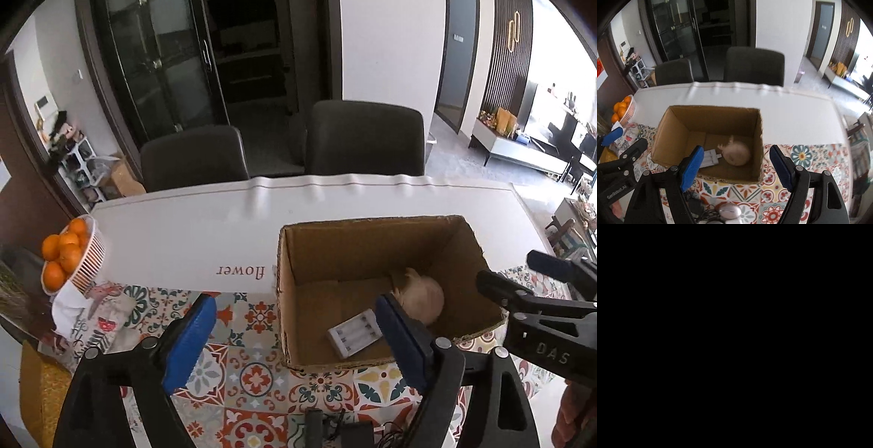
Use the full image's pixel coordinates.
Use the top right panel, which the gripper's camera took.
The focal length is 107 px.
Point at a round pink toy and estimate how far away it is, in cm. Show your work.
Pixel: (737, 154)
Edge pixels: (724, 159), (745, 144)
Size in pixels = √((745 − 724)² + (159 − 144)²) = 26 px
Real size ≈ 6.9 cm
Depth = focal length × real size / size in pixels = 107 × 6.9 / 26 = 28.4 cm
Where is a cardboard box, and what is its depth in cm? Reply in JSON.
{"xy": [674, 134], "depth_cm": 26.9}
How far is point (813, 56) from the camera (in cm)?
228.9
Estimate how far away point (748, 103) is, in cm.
43.4
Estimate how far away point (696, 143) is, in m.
0.33
